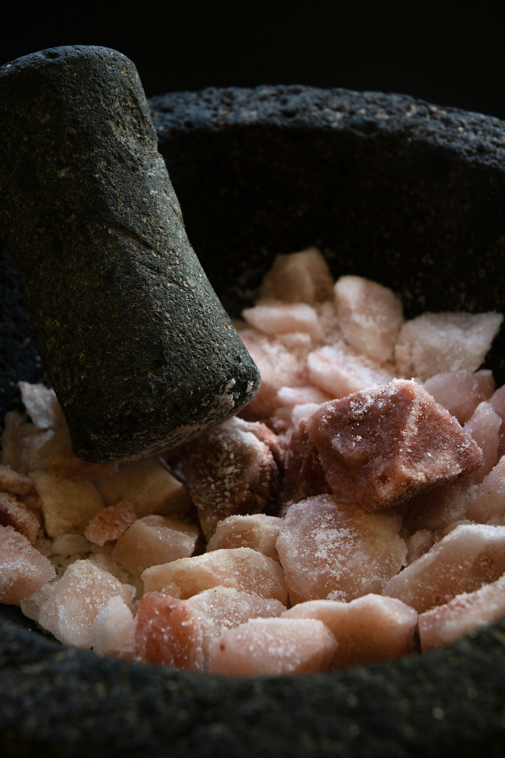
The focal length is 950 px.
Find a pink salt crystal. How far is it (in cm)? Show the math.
Position in the image: (390, 444)
Opposite edges: (313, 441), (476, 446)
Size in pixels = √((476 - 313)² + (446 - 441)²) = 163 px
Real size ≈ 3.3 cm
Depth = focal length · real size / size in pixels = 950 · 3.3 / 163 = 19.2 cm
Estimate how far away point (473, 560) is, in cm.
17.4
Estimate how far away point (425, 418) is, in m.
0.19
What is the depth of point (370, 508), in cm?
18.8
